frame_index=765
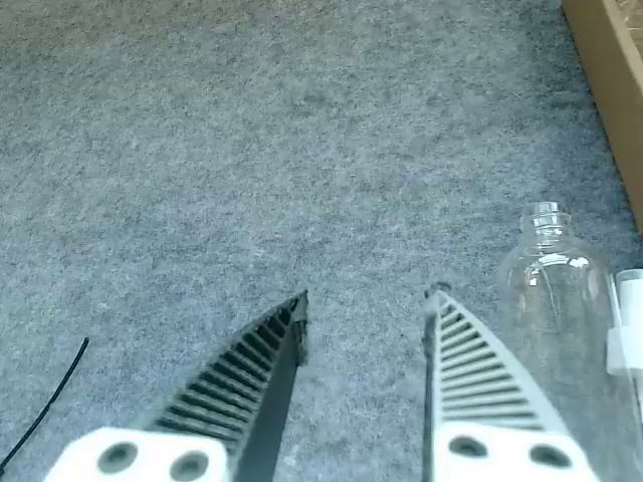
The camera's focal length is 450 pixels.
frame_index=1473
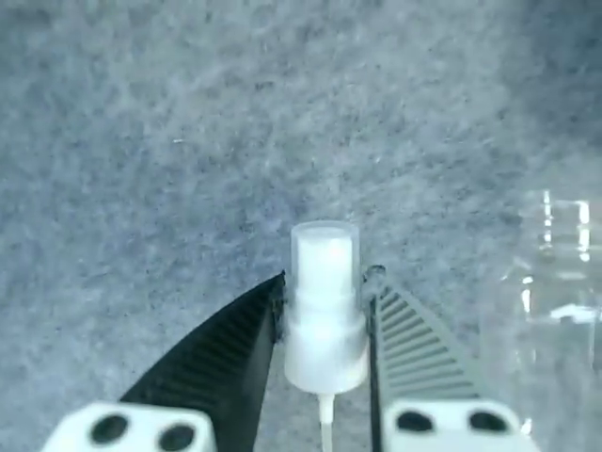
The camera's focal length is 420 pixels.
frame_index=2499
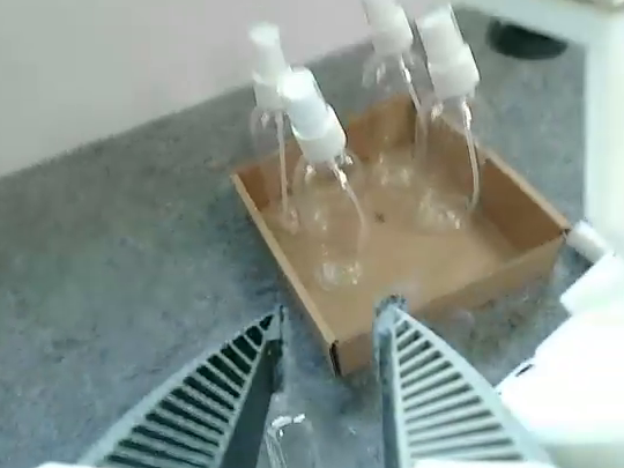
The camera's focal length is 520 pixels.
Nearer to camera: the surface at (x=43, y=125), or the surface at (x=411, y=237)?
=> the surface at (x=411, y=237)
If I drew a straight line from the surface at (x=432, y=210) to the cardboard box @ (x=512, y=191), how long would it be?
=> 64 millimeters
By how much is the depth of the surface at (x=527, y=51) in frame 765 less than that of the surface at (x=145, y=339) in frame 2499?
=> 75 millimeters
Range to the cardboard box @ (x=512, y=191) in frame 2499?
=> 307 millimeters
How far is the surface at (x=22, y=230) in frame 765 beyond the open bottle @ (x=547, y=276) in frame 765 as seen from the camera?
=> 82 millimeters
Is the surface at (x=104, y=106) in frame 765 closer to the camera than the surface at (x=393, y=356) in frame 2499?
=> no
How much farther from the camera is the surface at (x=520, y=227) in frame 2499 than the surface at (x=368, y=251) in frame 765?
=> 83 millimeters
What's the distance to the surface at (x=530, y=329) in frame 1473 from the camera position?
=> 134 millimeters
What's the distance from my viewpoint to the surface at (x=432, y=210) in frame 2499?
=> 361 millimeters
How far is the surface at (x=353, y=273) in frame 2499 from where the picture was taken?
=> 338 millimeters
